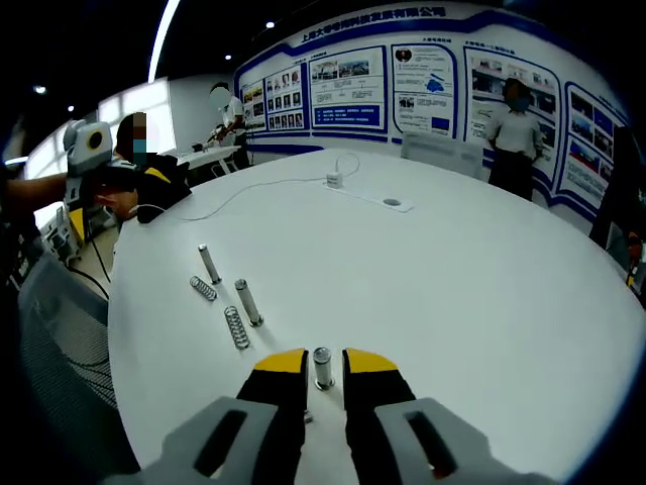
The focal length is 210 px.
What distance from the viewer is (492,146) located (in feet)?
4.205

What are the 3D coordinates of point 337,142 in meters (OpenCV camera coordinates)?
(0.143, -1.401, 2.547)

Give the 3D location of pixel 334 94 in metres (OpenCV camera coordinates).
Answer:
(0.099, -1.949, 2.159)

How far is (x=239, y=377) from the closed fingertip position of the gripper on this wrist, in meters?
0.104

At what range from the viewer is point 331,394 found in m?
0.148

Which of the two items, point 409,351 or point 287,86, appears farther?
point 287,86

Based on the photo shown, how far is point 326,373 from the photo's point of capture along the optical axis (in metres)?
0.131

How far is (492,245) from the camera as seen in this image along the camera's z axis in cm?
31.6

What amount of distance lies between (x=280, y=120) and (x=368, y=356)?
3.812 m

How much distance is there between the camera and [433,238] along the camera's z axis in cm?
33.7

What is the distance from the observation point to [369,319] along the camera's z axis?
212mm

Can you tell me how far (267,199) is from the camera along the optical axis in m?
0.508

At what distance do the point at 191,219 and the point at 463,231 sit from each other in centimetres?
60.8

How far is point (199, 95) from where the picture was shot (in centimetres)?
298.0

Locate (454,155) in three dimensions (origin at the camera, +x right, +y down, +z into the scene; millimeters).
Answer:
(608, -451, 808)

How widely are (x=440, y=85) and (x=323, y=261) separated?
2.131 meters

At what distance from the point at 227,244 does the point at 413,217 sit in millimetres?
356

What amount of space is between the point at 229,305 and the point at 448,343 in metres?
0.248

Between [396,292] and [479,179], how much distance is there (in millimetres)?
985

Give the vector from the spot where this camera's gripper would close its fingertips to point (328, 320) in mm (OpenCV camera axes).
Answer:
(-2, 12, 88)

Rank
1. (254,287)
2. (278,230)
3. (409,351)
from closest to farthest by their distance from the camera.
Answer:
(409,351) → (254,287) → (278,230)

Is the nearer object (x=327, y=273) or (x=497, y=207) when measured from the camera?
(x=327, y=273)

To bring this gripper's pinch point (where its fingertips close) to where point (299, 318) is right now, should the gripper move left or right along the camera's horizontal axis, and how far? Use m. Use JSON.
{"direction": "left", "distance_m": 0.033}

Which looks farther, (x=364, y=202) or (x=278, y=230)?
(x=364, y=202)

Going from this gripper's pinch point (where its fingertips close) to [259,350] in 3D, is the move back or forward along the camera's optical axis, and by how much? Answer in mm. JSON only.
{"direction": "forward", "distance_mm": 58}

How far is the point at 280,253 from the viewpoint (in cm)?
31.6

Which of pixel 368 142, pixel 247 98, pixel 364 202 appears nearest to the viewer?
pixel 364 202
